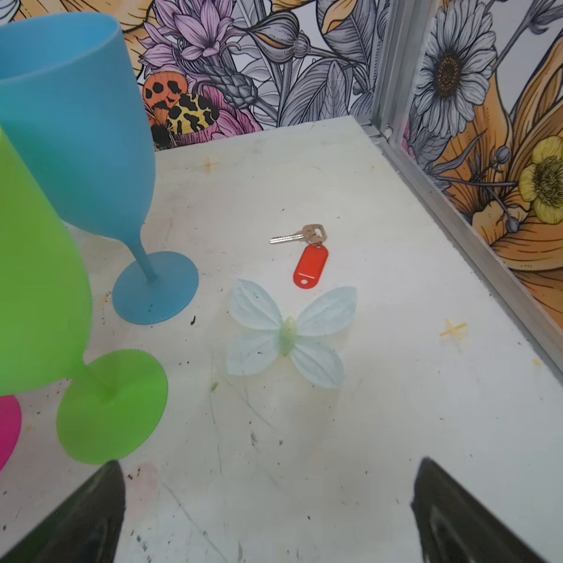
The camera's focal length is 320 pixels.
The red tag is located 20.7 cm from the end effector's fingertips.
